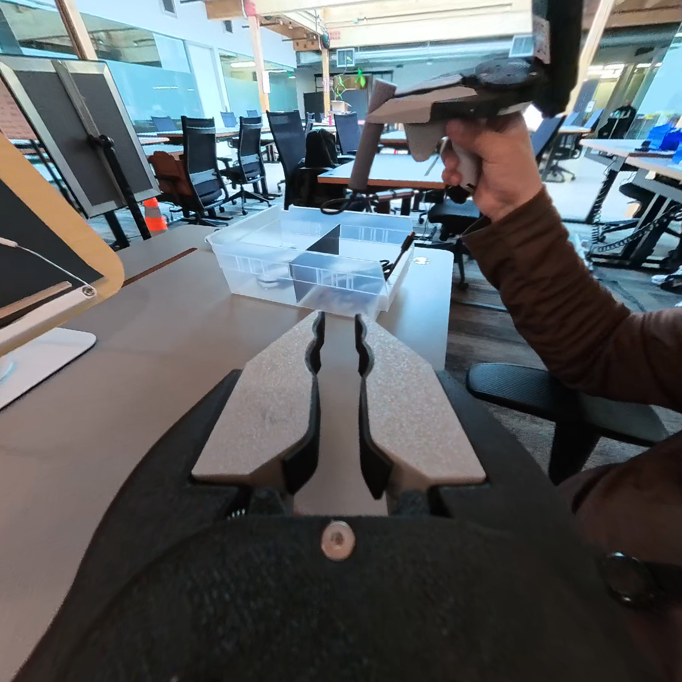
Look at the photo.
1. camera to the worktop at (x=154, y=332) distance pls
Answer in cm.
42.3 cm.
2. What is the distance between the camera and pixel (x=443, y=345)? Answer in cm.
39.1 cm.
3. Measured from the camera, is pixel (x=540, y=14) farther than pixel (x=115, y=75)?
No.
